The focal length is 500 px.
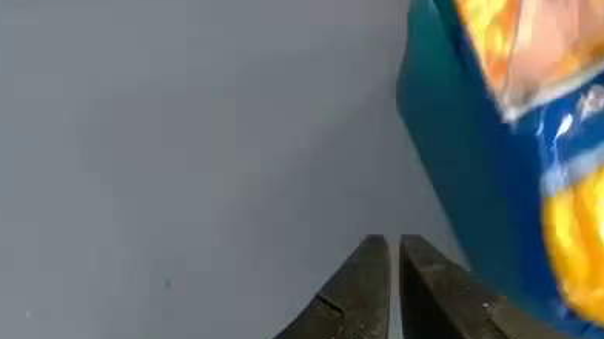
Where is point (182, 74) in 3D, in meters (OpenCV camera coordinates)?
(-0.044, -0.035, 0.193)

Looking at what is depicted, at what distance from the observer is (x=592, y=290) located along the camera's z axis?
101 millimetres

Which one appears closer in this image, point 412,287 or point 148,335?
point 412,287

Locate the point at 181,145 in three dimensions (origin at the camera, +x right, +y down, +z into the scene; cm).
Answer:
(-4.3, -0.9, 18.6)

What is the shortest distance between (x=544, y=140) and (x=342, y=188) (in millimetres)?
92

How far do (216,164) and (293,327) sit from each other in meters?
0.124

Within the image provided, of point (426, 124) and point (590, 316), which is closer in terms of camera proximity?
point (590, 316)

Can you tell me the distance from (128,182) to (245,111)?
48mm

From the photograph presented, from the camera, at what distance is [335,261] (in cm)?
17.9

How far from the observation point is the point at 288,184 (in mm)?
185

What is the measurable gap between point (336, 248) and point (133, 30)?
11.2 centimetres

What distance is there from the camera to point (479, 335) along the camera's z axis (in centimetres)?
6.2

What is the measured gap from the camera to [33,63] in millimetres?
190

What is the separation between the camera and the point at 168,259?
0.575 feet

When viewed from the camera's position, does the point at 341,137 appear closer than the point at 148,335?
No

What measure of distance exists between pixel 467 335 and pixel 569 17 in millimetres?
82

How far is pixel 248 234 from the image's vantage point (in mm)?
179

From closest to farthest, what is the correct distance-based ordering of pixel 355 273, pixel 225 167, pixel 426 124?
pixel 355 273, pixel 426 124, pixel 225 167

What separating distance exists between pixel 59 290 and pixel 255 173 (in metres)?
0.073

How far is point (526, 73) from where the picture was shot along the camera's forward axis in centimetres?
10.8

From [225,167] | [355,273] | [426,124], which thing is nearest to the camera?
[355,273]

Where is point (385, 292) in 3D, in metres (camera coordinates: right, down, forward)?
(0.013, 0.019, 0.078)

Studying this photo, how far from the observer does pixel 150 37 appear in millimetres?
197
